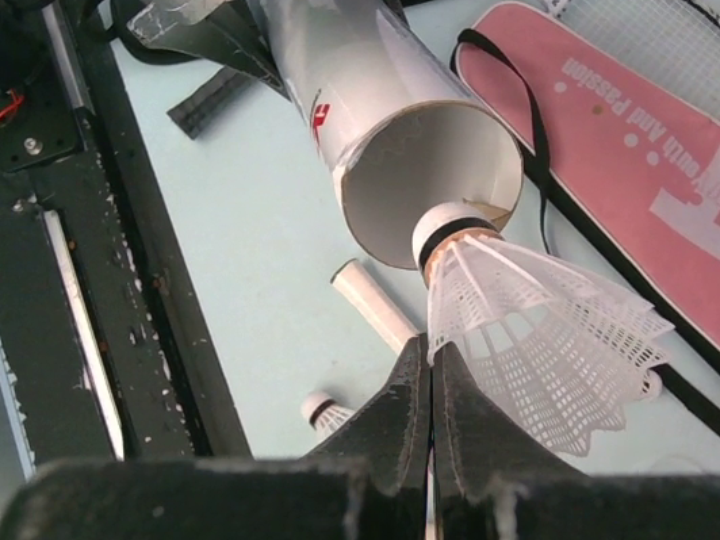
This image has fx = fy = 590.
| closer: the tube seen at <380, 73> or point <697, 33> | the tube seen at <380, 73> |
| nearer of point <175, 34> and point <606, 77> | point <175, 34> |
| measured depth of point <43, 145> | 55.0 cm |
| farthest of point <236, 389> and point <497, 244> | point <236, 389> |
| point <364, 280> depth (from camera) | 48.0 cm |
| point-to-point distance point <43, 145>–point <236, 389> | 27.5 cm |
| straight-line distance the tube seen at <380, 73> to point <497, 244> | 7.8 cm |
